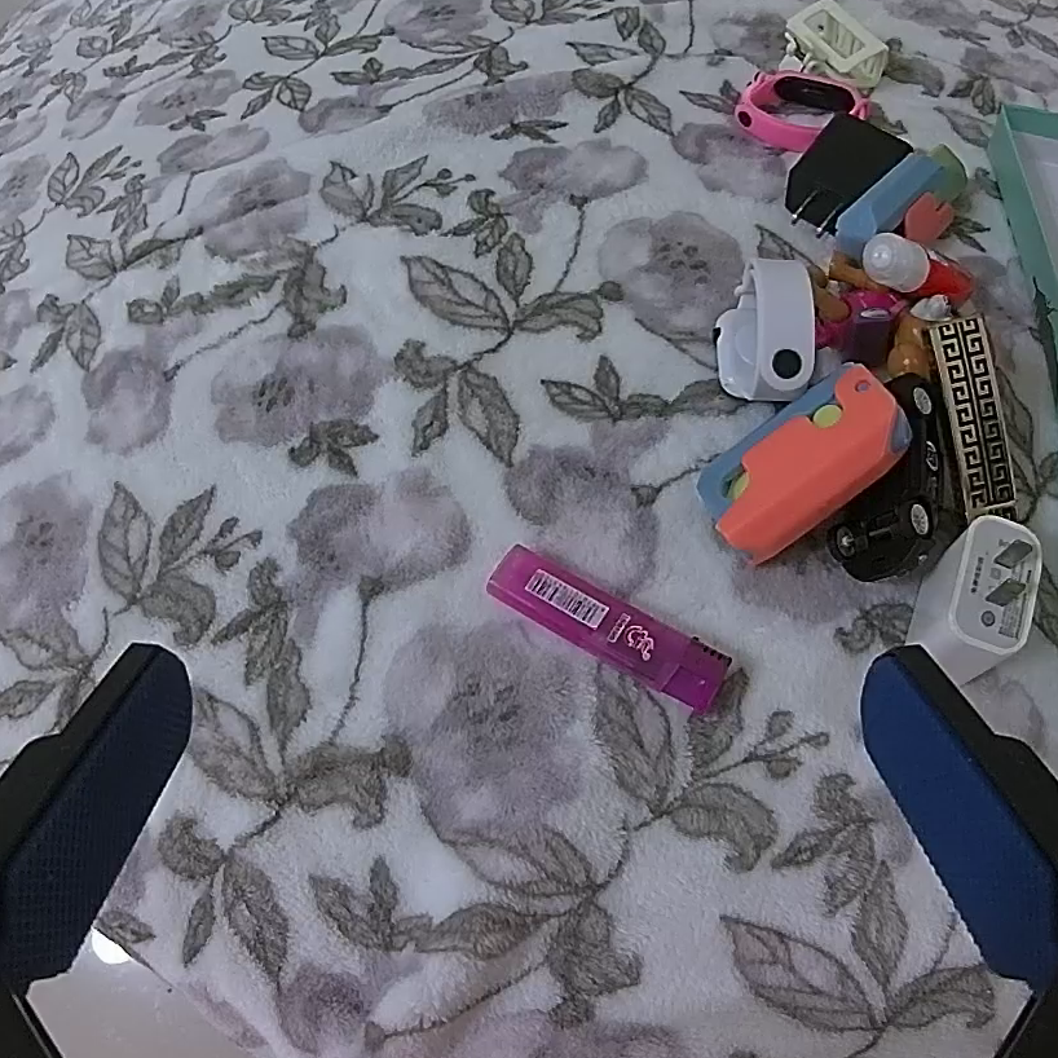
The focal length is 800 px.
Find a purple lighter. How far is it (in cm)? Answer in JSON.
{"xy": [550, 595], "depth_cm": 24.5}
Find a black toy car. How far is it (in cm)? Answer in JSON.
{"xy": [881, 530], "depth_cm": 23.2}
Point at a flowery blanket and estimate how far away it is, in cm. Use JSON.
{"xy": [299, 268], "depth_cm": 34.3}
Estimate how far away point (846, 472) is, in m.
0.229
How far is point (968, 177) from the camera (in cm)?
33.7
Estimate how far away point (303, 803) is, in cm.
22.6
